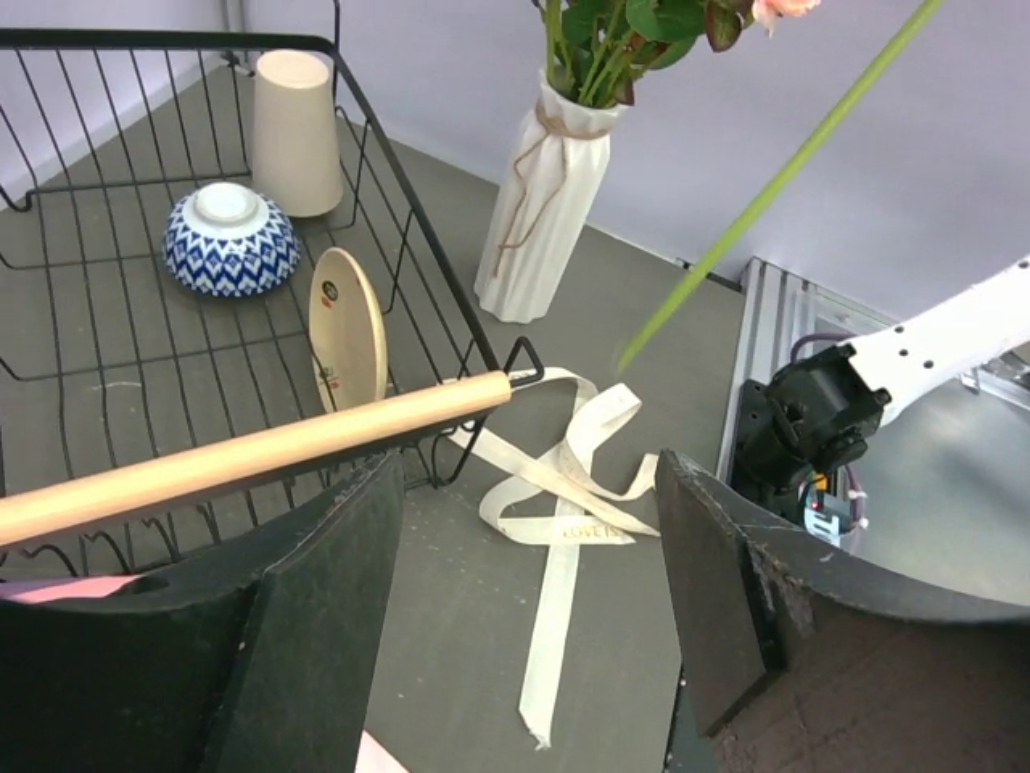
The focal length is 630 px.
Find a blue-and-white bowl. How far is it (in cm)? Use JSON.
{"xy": [230, 242], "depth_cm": 52.9}
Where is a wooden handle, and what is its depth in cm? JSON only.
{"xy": [76, 503], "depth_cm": 26.0}
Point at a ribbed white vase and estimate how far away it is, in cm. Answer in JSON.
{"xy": [559, 160], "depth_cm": 49.0}
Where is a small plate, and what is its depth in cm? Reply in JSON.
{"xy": [345, 318], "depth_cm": 51.0}
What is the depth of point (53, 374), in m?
0.48
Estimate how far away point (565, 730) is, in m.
0.44
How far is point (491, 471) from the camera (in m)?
0.54
